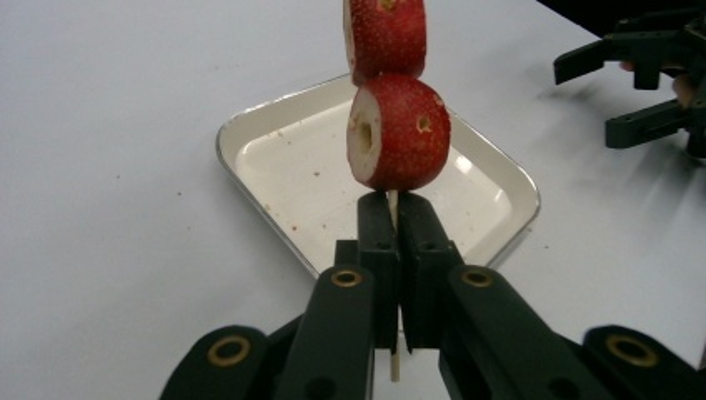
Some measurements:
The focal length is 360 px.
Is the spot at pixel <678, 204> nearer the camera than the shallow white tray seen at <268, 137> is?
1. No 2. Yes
1. No
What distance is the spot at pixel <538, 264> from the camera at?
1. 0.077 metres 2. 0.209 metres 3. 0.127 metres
2. 0.209 metres
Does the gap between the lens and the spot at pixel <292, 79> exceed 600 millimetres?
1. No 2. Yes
1. No
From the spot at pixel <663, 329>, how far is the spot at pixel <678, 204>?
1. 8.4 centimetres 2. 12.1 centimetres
2. 12.1 centimetres
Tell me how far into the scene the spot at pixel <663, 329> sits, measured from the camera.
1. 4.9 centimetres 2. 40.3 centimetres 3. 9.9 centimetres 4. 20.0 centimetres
4. 20.0 centimetres
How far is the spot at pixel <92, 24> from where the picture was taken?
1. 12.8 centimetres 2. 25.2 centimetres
2. 25.2 centimetres
